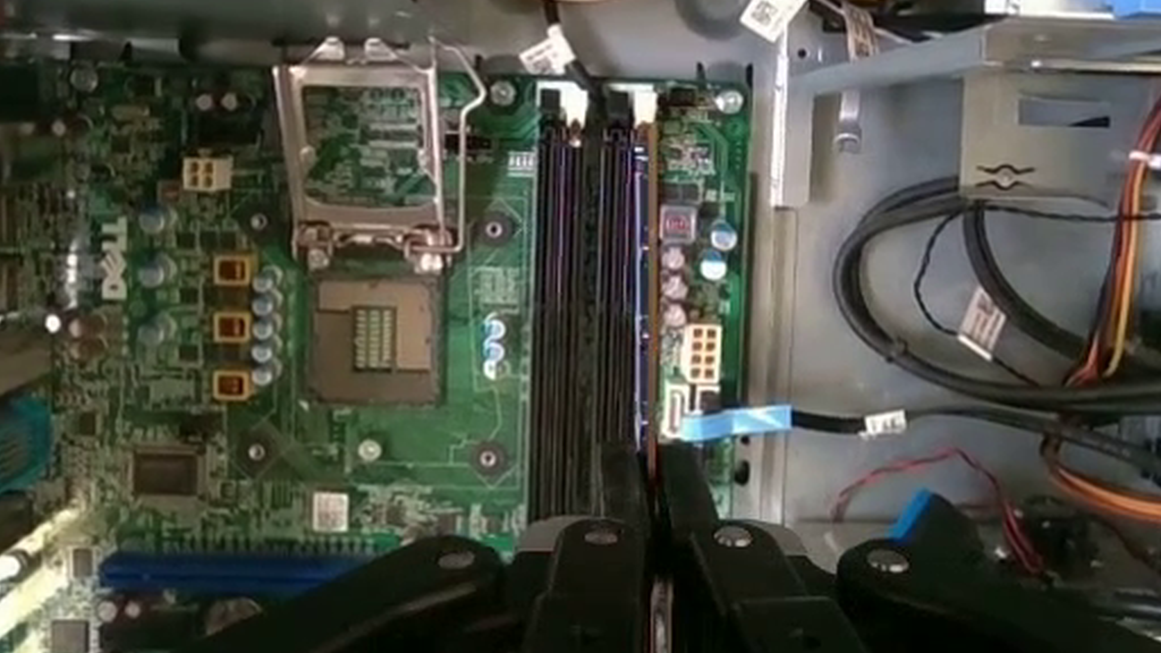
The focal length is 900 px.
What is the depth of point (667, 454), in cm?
15.5
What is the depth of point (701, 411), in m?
0.281
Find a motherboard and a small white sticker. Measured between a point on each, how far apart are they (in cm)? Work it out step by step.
Motherboard: at (325, 286), depth: about 28.5 cm
Small white sticker: at (778, 1), depth: about 26.0 cm
Difference across the image: about 16.3 cm
Depth difference = 28.5 - 26.0 = 2.5 cm
Distance = sqrt(difference across the image^2 + depth difference^2) = sqrt(16.3^2 + 2.5^2) = 16.5 cm
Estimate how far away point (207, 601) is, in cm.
29.2
